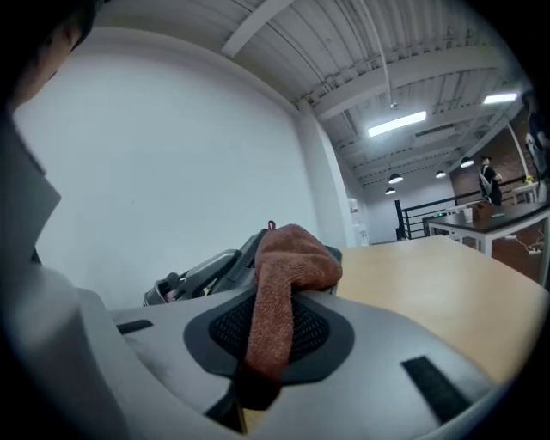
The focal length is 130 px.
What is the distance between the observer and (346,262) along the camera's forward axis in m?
0.550

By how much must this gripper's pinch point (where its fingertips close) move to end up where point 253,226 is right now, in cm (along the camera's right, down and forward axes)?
(-12.3, -0.5, 70.3)

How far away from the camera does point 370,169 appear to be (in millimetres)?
4198

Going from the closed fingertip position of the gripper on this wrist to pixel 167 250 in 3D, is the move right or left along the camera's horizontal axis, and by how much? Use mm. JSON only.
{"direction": "left", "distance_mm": 450}

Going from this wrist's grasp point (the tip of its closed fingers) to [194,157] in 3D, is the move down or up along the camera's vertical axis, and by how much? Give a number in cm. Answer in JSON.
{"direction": "up", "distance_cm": 38.7}

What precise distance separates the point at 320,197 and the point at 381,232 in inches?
223.94

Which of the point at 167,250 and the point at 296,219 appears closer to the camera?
the point at 167,250

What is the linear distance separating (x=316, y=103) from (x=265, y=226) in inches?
89.94

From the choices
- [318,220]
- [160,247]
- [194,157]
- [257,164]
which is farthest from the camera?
[318,220]

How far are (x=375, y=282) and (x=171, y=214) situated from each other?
81.1 cm

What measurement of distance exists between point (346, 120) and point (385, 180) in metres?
4.539

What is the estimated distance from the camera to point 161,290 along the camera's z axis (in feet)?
0.445

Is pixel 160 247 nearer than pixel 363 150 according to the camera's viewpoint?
Yes

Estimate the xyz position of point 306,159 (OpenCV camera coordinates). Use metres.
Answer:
(0.432, -0.789, 1.597)

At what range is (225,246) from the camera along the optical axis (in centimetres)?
65.4

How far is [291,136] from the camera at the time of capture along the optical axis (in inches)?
57.17

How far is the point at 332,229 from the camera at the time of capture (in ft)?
4.733

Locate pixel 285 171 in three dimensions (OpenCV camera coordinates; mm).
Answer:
(115, -453, 1188)

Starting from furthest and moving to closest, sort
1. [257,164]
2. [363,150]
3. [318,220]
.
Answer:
1. [363,150]
2. [318,220]
3. [257,164]

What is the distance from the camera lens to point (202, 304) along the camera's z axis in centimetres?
6.7

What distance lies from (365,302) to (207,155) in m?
0.922

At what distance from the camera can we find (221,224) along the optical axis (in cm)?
66.2

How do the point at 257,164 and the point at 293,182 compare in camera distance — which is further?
the point at 293,182

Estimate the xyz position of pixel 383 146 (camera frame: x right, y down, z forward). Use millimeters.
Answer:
(3401, -2242, 2969)

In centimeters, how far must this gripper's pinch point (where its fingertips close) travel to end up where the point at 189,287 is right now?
10.9

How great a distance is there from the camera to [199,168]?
2.032 feet

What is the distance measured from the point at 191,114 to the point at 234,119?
1.130 ft
